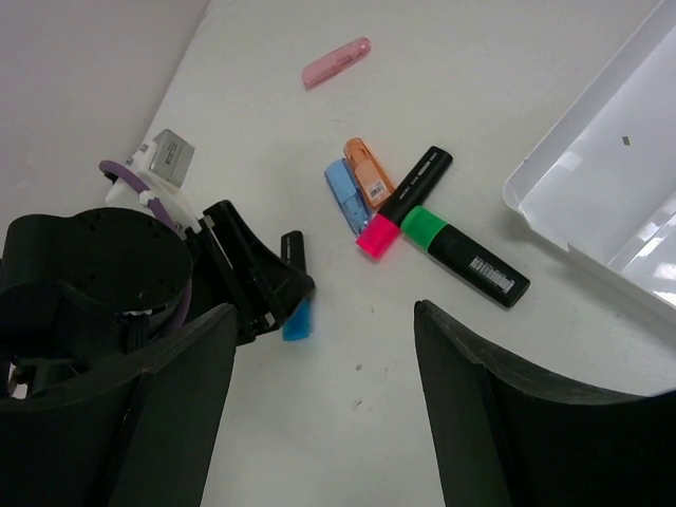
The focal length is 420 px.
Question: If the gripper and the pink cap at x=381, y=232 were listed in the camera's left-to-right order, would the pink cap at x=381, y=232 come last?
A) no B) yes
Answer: B

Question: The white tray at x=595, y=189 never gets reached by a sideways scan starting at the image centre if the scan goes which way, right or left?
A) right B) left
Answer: B

